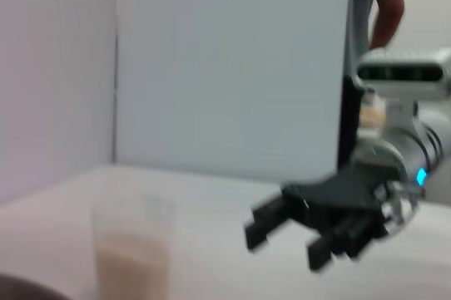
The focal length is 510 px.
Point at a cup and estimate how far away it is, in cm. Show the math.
Location: (134, 225)
Edges: (94, 248), (170, 248)
Apparent size = 170 - 94 = 76 px
Real size: about 5.8 cm
Depth = focal length * real size / apparent size = 510 * 5.8 / 76 = 38.9 cm
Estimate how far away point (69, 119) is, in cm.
77.9
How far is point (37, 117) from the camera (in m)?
0.709
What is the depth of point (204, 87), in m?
0.855
